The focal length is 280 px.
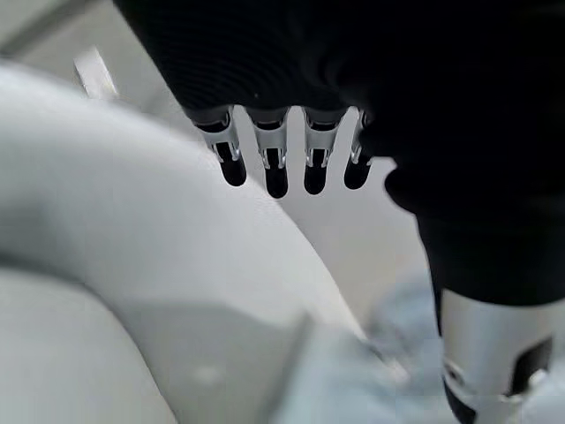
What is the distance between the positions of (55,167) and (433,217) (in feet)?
1.089

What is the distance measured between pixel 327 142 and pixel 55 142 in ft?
0.858

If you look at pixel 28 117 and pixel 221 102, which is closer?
pixel 221 102

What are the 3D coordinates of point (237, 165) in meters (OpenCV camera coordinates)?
(-0.032, -0.039, 0.174)

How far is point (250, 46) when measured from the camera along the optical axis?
6.5cm

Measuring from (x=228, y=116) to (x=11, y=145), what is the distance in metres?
0.245

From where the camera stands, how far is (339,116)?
0.120 meters

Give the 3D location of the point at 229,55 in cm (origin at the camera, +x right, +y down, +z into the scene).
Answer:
(-1.4, -4.2, 6.8)

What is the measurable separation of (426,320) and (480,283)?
0.706 ft

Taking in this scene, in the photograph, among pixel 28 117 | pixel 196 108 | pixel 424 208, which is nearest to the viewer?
pixel 424 208

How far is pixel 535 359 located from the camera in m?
0.064

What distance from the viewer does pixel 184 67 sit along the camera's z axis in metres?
0.074

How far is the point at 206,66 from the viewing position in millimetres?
73

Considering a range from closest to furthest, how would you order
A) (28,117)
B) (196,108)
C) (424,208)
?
(424,208) < (196,108) < (28,117)

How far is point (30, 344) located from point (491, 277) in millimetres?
330

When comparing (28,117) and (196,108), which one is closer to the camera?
(196,108)

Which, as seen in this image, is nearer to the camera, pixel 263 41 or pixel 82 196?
pixel 263 41

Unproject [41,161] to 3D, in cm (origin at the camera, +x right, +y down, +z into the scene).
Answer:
(-22.9, -6.2, 25.5)

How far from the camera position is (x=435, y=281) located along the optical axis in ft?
0.239

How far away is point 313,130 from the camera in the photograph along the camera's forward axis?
0.481 ft

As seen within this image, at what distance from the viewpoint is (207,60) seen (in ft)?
0.232

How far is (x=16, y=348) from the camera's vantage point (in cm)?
22.2

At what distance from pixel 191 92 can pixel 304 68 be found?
0.036 metres
